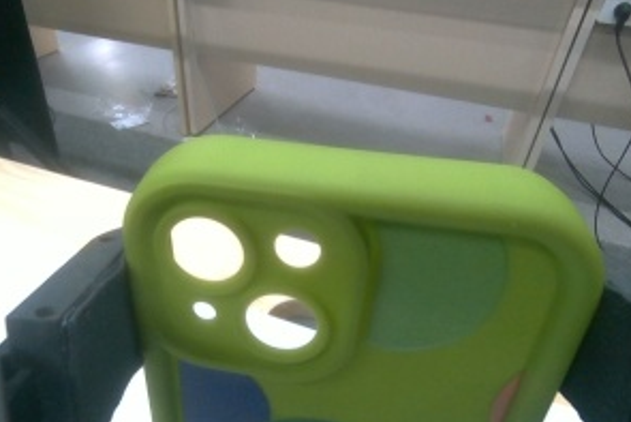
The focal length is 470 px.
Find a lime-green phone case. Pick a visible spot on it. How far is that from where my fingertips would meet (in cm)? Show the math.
Where the fingertips would meet: at (325, 244), depth: about 11.2 cm
Lime-green phone case: at (366, 285), depth: about 7.6 cm
Forward = object depth - fingertip depth = 7.6 - 11.2 = -3.6 cm
Right of the fingertips: about 0.4 cm
Down from the fingertips: about 0.5 cm
Straight-line distance = sqrt(forward^2 + right^2 + down^2) = sqrt((-3.6)^2 + 0.4^2 + 0.5^2) = 3.7 cm
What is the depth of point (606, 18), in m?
1.140
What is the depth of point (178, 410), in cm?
9.4
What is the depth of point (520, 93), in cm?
137.2
